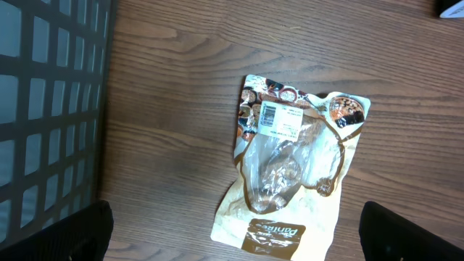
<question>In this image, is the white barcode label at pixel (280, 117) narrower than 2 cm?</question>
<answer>no</answer>
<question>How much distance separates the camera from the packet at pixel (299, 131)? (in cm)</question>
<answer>27.8 cm</answer>
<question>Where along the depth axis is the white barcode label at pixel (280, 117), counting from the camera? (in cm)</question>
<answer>27.5 cm</answer>
